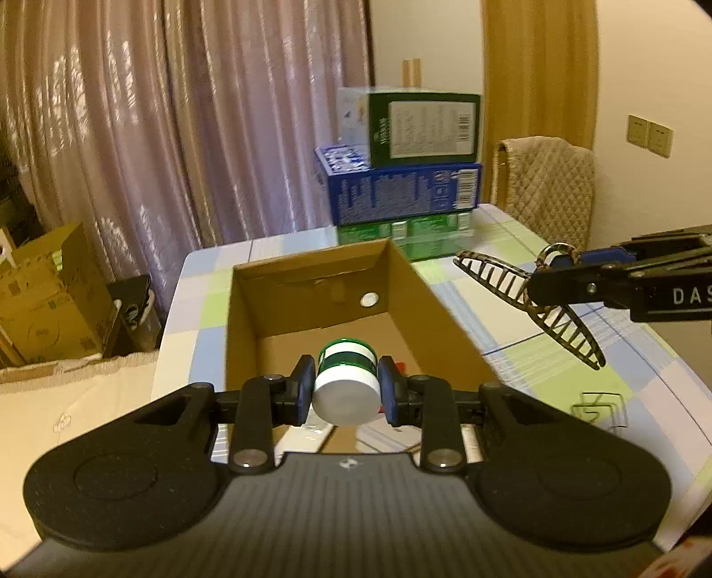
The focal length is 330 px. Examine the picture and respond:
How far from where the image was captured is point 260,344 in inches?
18.47

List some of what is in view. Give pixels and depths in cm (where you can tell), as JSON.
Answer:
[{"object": "bench", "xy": [623, 365], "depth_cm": 36.4}, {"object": "clip", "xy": [534, 307], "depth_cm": 16.7}, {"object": "green band", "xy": [348, 359]}, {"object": "open cardboard box", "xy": [418, 285], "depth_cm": 37.2}]

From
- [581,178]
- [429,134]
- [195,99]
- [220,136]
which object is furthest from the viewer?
[220,136]

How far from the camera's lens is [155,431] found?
0.062 m

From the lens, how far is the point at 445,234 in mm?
605

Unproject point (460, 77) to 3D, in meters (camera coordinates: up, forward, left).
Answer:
(0.560, 0.745, -0.305)

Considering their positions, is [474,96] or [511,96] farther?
[511,96]

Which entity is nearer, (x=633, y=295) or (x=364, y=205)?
(x=633, y=295)

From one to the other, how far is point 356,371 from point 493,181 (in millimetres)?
831

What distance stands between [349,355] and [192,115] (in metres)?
1.396

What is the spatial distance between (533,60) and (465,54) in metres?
0.192

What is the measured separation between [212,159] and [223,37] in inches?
22.44

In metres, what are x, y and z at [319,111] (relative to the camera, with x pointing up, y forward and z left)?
(0.759, 1.335, 0.129)

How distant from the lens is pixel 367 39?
1183 millimetres

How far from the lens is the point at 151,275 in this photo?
60.43 inches

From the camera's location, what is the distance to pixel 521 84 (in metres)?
0.673

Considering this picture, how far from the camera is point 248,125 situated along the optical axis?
4.330 feet

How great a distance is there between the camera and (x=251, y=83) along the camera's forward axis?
121.1cm
